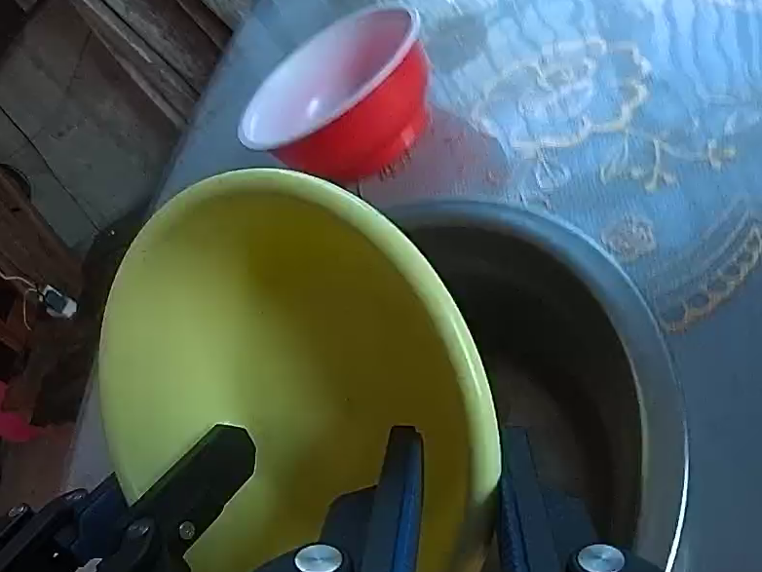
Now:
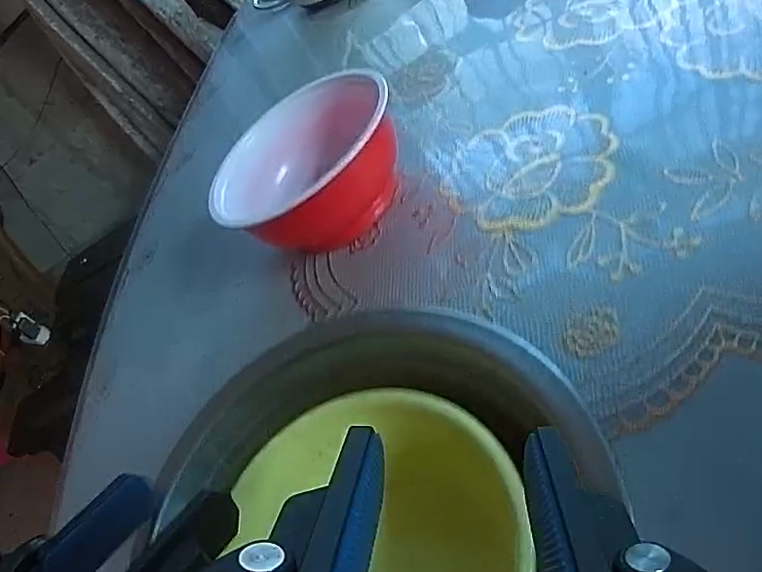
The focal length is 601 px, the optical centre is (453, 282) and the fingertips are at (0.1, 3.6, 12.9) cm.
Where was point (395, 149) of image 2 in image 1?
[426, 80]
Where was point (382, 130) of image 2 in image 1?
[414, 56]
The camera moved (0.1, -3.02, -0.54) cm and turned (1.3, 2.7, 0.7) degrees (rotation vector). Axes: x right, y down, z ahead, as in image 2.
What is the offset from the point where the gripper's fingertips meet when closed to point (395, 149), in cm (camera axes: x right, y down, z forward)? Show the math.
Same point in image 1: (426, 80)
Lens distortion: too large to triangulate
Depth by eye: about 31.7 cm
Right of the camera: about -3.1 cm
Down from the camera: about -7.2 cm
Offset = (right, down, depth) - fingertips = (-3.1, -7.2, 31.7) - (0.1, 3.6, 12.9) = (-3.2, -10.8, 18.8) cm
Between the fingers? no
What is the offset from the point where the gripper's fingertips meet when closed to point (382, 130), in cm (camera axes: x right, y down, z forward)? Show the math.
Same point in image 1: (414, 56)
Lens distortion: too large to triangulate
Depth by eye: about 28.5 cm
Right of the camera: about -3.4 cm
Down from the camera: about -7.4 cm
Offset = (right, down, depth) - fingertips = (-3.4, -7.4, 28.5) - (0.1, 3.6, 12.9) = (-3.5, -11.0, 15.6) cm
Between the fingers? no
